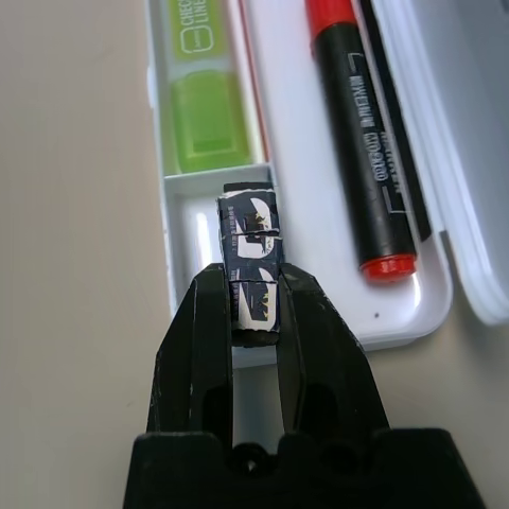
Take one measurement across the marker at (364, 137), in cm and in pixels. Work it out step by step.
Real size: about 1.6 cm
Edges: (335, 144), (386, 133)
Size in the image = sqrt((386 - 335)^2 + (144 - 133)^2) = 52 px
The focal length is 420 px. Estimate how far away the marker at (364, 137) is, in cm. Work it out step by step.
Depth = focal length * real size / size in the image = 420 * 1.6 / 52 = 12.9 cm
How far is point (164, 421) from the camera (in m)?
0.073
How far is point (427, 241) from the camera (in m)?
0.133
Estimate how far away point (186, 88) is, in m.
0.151
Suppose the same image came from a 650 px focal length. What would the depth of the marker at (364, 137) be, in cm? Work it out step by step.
Depth = focal length * real size / size in the image = 650 * 1.6 / 52 = 20.0 cm
